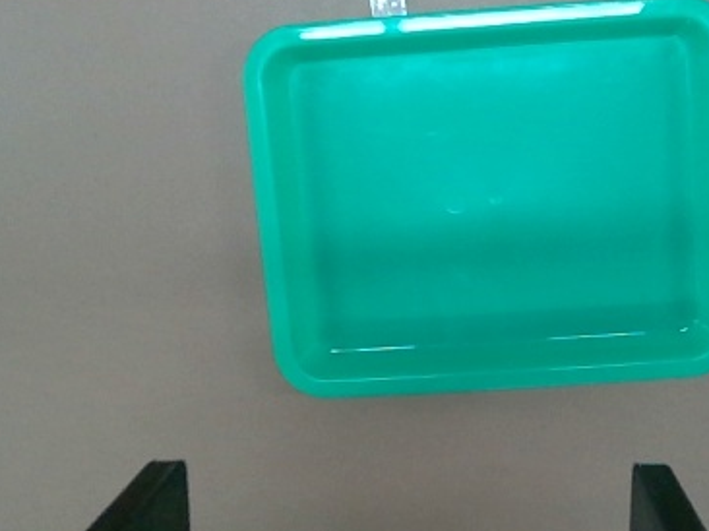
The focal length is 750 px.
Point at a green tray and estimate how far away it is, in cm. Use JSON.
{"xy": [498, 206], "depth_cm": 54.5}
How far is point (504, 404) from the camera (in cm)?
57.2
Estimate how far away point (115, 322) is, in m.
0.569
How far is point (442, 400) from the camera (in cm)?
57.3
